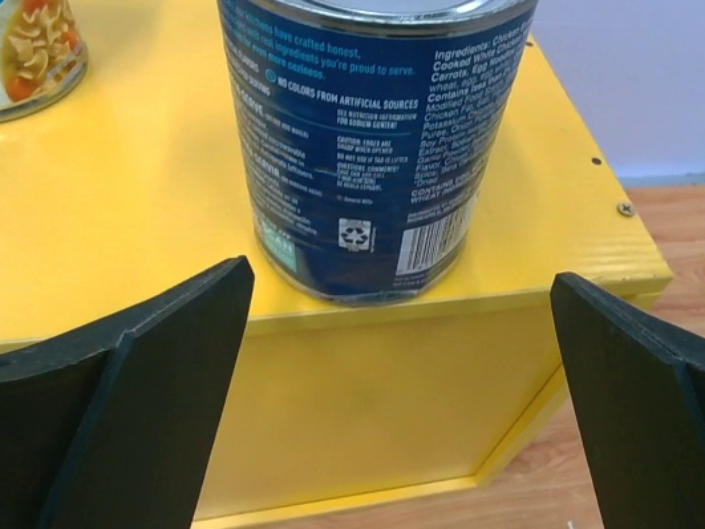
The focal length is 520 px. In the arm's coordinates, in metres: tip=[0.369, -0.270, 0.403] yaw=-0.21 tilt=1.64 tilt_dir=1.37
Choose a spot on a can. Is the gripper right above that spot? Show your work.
Can: at (376, 11)
Spot straight below the gripper: (387, 347)
Error right in the image ≈ -0.014 m
Error up in the image ≈ 0.022 m
Image right, in the arm's axes = (cos(yaw), sin(yaw)) = (cos(-0.21), sin(-0.21)) = (0.978, -0.208)
Image up, in the arm's axes = (-sin(yaw), cos(yaw)) = (0.208, 0.978)
Move = error right × image right + error up × image up = -0.014 × (0.978, -0.208) + 0.022 × (0.208, 0.978) = (-0.009, 0.024) m
New position = tip + move = (0.369, -0.270) + (-0.009, 0.024) = (0.360, -0.246) m
Distance to move = √((-0.009)² + 0.024²) = 0.026 m
Lined up (within 0.02 m)? 0.026 ≥ 0.02, so no
